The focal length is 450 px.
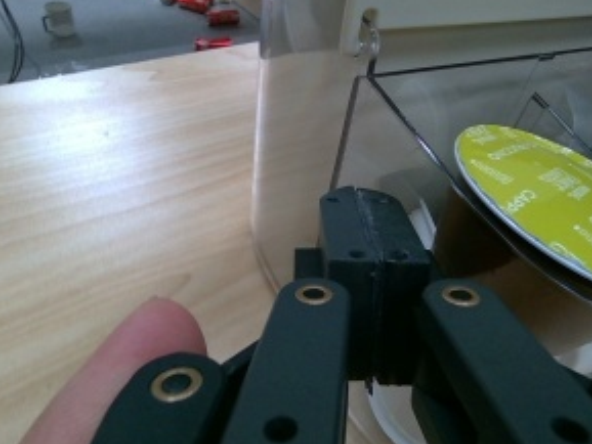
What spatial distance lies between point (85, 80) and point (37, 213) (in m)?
0.123

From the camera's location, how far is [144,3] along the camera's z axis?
1956 millimetres

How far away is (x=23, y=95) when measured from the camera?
27.4 cm

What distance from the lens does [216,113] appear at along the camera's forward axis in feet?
0.938

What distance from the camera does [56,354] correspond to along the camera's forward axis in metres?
0.166

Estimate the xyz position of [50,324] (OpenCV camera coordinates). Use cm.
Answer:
(-9.4, 3.9, 17.4)

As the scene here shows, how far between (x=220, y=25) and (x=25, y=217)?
6.268 ft

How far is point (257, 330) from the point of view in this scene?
183 millimetres

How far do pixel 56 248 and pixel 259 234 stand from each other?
8.9 centimetres

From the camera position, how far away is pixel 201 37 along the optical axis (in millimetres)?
1807

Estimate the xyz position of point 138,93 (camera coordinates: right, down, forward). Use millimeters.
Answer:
(-102, -84, 291)

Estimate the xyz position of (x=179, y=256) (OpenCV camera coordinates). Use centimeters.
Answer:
(-5.3, 1.6, 20.3)

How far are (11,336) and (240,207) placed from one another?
11.1 centimetres

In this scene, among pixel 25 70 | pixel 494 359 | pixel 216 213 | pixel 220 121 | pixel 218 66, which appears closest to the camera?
pixel 494 359

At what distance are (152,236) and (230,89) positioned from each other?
142 millimetres

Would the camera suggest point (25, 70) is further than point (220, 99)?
Yes

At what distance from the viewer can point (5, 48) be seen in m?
1.504

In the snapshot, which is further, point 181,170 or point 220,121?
point 220,121

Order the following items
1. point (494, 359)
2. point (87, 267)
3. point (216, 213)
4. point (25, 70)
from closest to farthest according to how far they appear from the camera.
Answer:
point (494, 359) → point (87, 267) → point (216, 213) → point (25, 70)

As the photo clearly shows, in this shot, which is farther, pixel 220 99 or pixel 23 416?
pixel 220 99

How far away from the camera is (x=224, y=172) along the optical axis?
247mm

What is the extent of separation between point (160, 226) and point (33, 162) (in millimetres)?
80

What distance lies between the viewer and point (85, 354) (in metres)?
0.167
